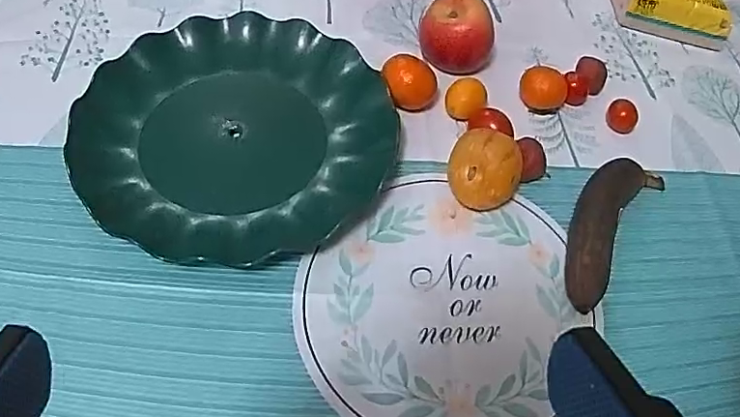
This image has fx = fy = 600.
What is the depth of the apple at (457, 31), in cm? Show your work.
Actual span: about 6.3 cm
Edge pixels: (418, 31), (494, 31)
Span in the image = 494 - 418 = 76 px
Distance from the camera = focal length * actual span / span in the image = 600 * 6.3 / 76 = 49.7 cm
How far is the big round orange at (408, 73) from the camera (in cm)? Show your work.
Actual span: about 4.5 cm
Edge pixels: (401, 54), (422, 109)
Span in the image = sqrt((422 - 401)^2 + (109 - 54)^2) = 59 px
Distance from the camera = focal length * actual span / span in the image = 600 * 4.5 / 59 = 45.8 cm
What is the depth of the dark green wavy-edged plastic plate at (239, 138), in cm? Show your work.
Actual span: about 24.1 cm
Edge pixels: (69, 126), (397, 150)
Span in the image = sqrt((397 - 69)^2 + (150 - 126)^2) = 329 px
Distance from the camera = focal length * actual span / span in the image = 600 * 24.1 / 329 = 44.0 cm
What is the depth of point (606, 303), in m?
0.354
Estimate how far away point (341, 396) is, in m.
0.321
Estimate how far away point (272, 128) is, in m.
0.445
